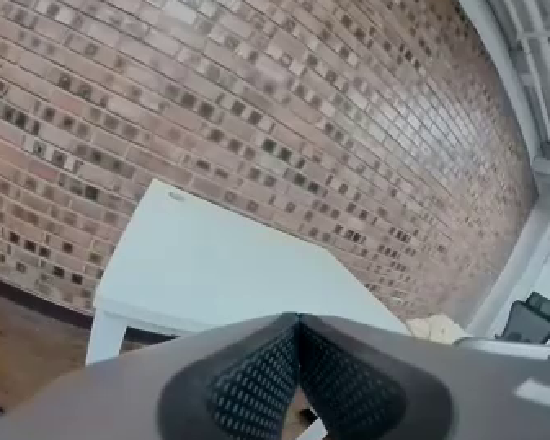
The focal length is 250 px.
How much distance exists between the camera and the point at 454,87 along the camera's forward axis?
108.9cm

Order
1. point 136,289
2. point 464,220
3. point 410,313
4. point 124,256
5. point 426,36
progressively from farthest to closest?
point 410,313 > point 464,220 > point 426,36 > point 124,256 > point 136,289

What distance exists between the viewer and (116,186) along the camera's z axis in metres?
0.772

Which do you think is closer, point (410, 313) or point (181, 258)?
point (181, 258)

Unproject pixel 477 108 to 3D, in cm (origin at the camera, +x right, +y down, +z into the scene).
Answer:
(133.6, -71.6, 122.3)

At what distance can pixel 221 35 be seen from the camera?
0.684 meters

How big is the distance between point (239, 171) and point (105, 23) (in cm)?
68.5

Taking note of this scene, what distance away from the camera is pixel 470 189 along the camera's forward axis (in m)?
1.485

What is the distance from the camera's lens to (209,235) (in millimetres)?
653

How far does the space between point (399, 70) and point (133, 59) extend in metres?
1.100

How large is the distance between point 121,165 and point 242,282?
1.925 feet

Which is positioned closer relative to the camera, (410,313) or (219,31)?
(219,31)

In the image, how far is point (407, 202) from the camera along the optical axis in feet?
4.161

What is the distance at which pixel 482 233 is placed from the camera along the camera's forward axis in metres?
1.807

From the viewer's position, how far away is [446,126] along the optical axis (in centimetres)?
117.1

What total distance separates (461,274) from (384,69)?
77.91 inches

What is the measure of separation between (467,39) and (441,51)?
0.314 meters

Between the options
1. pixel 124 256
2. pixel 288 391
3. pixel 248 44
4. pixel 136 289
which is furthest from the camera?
pixel 248 44

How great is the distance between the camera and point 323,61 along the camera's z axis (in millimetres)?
825

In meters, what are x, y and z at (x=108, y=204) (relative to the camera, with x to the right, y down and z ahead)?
(-0.584, -0.044, 0.785)

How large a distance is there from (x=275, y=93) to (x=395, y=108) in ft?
1.997

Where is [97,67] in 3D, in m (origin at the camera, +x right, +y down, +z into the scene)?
(-0.573, -0.463, 0.604)

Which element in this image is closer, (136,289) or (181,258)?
(136,289)
